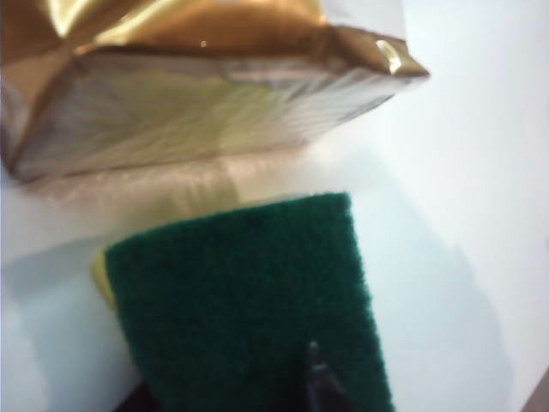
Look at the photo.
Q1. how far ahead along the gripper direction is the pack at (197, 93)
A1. 1.3 cm

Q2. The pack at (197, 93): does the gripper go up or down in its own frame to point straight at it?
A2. up

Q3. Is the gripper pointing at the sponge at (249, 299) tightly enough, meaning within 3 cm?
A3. yes

